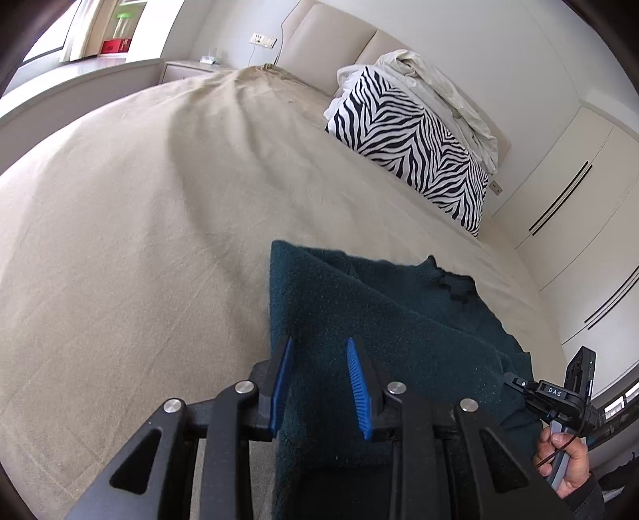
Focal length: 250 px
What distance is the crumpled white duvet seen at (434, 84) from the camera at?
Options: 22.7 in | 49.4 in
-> 22.7 in
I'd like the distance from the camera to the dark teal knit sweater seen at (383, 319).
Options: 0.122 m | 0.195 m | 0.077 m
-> 0.195 m
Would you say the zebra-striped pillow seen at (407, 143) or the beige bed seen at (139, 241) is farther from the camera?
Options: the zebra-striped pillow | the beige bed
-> the zebra-striped pillow
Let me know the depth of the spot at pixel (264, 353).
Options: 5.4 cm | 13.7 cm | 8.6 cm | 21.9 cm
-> 13.7 cm
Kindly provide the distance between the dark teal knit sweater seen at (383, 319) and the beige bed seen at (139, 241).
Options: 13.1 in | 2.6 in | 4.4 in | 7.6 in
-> 7.6 in
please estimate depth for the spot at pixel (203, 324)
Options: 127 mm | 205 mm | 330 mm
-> 127 mm
